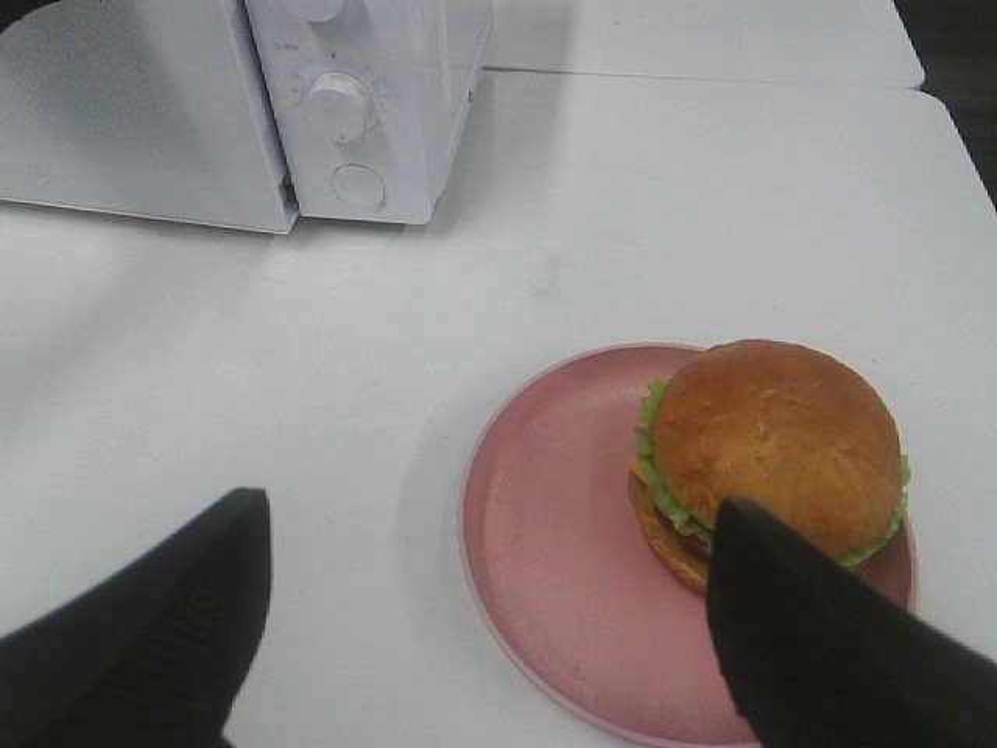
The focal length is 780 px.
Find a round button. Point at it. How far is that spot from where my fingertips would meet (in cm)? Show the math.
Where the fingertips would meet: pixel (500, 546), depth: about 12.0 cm
Round button: pixel (359, 186), depth: about 52.0 cm
Forward = object depth - fingertip depth = 52.0 - 12.0 = 40.0 cm
Right of the fingertips: about -9.4 cm
Down from the fingertips: about -13.7 cm
Straight-line distance = sqrt(forward^2 + right^2 + down^2) = sqrt(40.0^2 + (-9.4)^2 + (-13.7)^2) = 43.3 cm
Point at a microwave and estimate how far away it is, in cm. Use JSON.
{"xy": [254, 116], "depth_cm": 48.8}
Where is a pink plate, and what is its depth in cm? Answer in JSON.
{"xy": [580, 603], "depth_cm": 36.3}
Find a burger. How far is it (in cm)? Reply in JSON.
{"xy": [767, 421], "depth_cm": 31.1}
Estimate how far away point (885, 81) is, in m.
0.676
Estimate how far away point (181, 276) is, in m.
0.531
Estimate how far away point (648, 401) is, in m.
0.367
